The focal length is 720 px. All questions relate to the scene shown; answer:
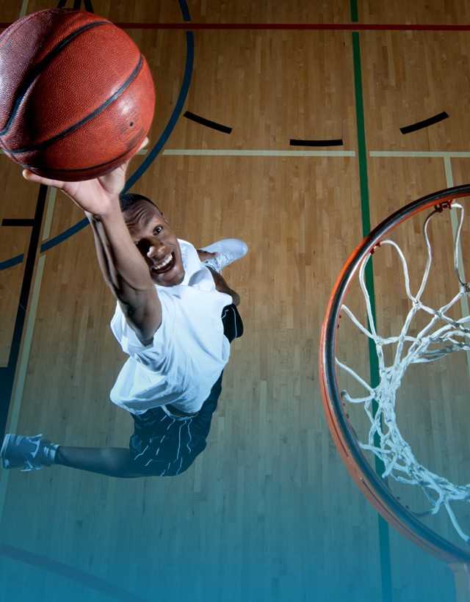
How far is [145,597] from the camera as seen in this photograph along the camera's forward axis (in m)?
3.09

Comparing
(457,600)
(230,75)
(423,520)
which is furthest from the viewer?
(230,75)

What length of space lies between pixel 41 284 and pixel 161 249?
0.72 m

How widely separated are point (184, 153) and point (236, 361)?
1.30m

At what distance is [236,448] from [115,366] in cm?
71

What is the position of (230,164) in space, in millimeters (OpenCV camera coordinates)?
(-27, -769, 4016)

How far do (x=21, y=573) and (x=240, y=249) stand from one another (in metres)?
1.85

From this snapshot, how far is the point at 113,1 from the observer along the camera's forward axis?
469 centimetres

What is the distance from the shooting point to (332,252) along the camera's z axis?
146 inches

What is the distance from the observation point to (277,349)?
3516 mm

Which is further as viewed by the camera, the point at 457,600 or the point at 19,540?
the point at 19,540

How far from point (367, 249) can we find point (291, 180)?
1347mm

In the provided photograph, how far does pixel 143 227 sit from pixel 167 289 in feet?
1.10

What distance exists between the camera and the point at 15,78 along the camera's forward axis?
188cm

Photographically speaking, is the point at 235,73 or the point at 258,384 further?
the point at 235,73

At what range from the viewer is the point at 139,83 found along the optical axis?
204cm

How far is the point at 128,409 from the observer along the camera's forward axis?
3393mm

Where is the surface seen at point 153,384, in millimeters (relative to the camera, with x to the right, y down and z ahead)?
(-379, 386, 3314)

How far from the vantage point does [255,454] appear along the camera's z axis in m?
3.31

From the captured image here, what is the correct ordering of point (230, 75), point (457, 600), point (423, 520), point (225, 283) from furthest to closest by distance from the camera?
point (230, 75), point (225, 283), point (423, 520), point (457, 600)

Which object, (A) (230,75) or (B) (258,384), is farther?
(A) (230,75)

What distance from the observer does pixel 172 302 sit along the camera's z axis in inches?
128

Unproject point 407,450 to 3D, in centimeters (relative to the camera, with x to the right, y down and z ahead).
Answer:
(67, 58, 279)
